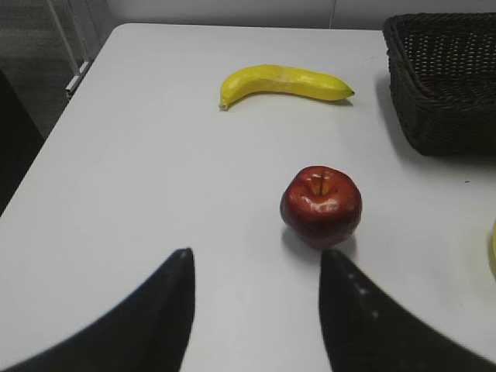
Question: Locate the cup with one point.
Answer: This photo doesn't show any cup.

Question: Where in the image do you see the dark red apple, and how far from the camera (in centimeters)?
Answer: (321, 204), 32.2cm

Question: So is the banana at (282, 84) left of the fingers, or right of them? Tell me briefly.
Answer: Right for the banana at (282, 84).

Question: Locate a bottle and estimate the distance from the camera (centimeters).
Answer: I'd need a view that shows the bottle, and this one doesn't.

